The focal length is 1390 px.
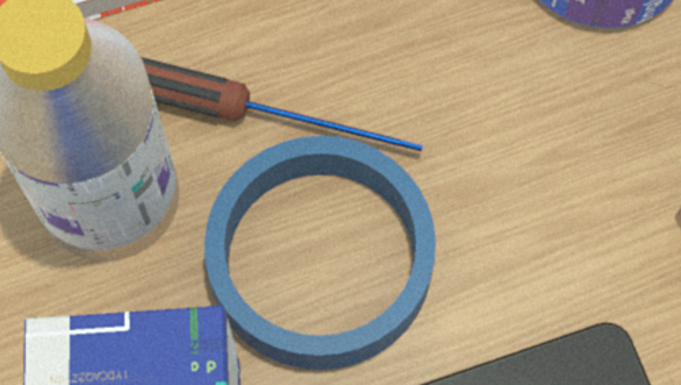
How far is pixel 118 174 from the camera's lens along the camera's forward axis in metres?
0.501

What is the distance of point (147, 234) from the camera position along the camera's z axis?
22.26 inches

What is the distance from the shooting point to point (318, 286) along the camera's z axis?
0.571m

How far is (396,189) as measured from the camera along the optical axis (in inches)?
22.12

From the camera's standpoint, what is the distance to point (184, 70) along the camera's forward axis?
23.13 inches

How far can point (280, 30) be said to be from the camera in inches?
24.14

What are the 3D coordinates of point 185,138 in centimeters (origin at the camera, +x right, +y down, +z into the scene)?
(-6.6, -2.3, 59.5)

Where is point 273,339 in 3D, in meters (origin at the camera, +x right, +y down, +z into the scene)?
(-0.026, 0.057, 0.539)

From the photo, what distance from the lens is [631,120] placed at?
59.8 centimetres

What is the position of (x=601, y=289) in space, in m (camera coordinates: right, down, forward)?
(0.108, 0.040, 0.570)

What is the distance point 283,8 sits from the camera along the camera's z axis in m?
0.617

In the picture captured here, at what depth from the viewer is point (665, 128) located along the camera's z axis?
0.596 meters
